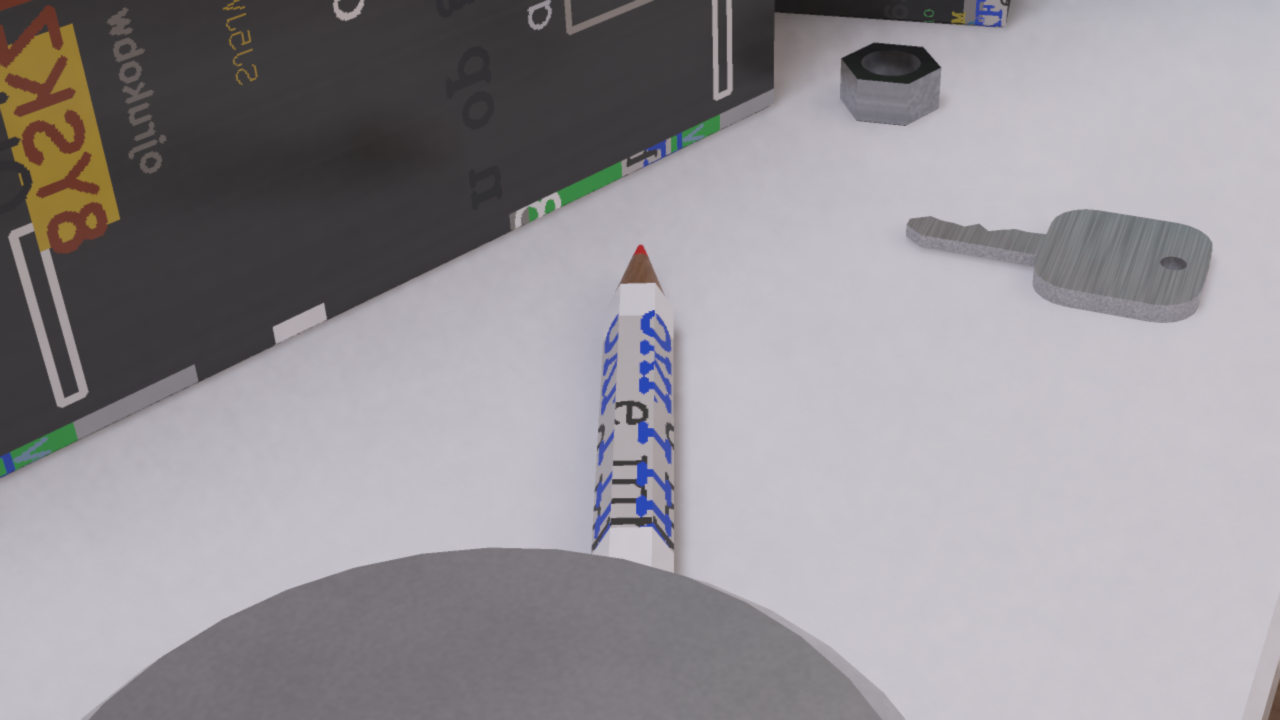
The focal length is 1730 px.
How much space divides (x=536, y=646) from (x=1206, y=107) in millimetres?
206

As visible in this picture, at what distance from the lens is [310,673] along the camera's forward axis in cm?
15.7

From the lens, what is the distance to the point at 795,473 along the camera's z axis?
0.766ft

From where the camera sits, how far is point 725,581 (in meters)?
0.22

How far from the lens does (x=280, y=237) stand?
255 millimetres

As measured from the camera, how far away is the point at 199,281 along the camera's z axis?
0.25 metres

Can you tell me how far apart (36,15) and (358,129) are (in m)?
0.05

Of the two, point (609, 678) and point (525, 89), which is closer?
point (609, 678)

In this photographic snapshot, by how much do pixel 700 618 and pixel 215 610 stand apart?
8.1cm

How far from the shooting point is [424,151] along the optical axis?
0.27 meters

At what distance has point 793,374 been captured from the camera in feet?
0.83

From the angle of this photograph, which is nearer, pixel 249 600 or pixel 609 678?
pixel 609 678

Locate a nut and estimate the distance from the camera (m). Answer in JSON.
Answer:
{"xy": [890, 83], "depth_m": 0.310}

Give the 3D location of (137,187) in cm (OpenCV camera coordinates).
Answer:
(-6.8, -2.3, 23.5)

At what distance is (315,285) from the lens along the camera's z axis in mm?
263

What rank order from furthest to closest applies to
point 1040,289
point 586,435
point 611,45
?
point 611,45 → point 1040,289 → point 586,435

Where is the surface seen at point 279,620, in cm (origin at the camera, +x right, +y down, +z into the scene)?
(-3.4, 2.5, 16.3)

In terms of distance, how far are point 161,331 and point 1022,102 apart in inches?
6.42
